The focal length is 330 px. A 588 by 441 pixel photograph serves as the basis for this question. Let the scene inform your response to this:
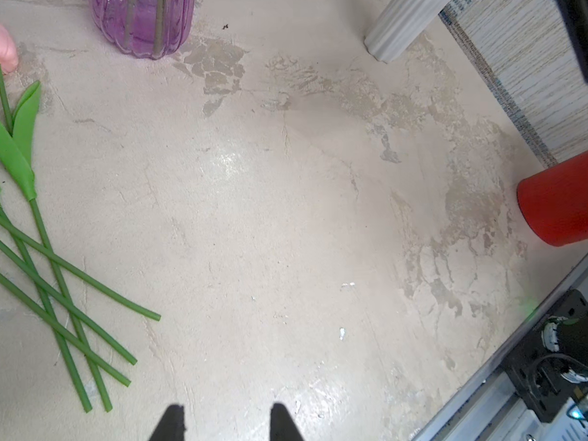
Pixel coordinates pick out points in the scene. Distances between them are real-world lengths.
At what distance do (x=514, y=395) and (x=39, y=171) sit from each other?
0.54m

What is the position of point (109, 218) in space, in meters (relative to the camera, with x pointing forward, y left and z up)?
(0.259, 0.161, 0.002)

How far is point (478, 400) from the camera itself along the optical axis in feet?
1.26

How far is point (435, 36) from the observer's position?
65.3cm

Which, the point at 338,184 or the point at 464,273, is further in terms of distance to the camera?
the point at 464,273

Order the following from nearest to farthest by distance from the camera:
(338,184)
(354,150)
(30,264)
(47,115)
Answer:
(30,264)
(47,115)
(338,184)
(354,150)

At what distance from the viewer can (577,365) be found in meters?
0.43

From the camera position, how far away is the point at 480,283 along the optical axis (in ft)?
1.50

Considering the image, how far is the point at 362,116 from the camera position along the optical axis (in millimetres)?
474

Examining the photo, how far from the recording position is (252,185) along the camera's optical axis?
0.34 metres

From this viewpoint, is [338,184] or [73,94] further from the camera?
[338,184]

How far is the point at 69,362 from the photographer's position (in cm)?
20.6

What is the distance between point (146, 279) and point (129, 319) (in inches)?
1.33

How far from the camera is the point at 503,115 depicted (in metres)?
0.66

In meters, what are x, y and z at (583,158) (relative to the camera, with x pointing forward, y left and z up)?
(0.516, -0.369, 0.074)

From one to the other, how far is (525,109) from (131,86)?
0.70 meters

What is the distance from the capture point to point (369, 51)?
0.54 meters

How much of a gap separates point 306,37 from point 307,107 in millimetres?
121

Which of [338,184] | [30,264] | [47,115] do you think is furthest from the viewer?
[338,184]

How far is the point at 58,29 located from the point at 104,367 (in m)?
0.32

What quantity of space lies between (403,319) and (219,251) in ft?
0.70

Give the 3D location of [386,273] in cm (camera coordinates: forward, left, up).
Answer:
(38.9, -9.8, -5.7)
